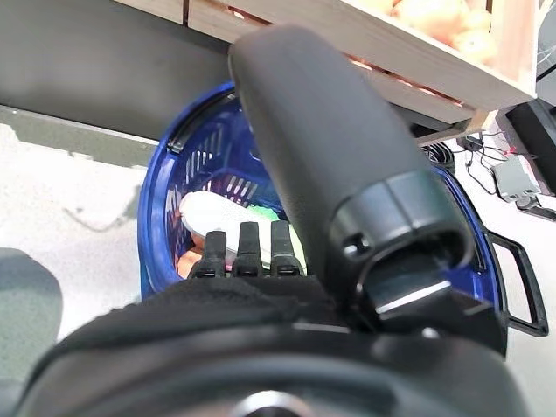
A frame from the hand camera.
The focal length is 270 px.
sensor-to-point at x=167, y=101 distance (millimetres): 478
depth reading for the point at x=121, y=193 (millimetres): 536
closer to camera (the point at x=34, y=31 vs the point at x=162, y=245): point at x=162, y=245
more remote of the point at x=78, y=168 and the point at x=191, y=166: point at x=78, y=168
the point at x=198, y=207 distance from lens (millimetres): 348
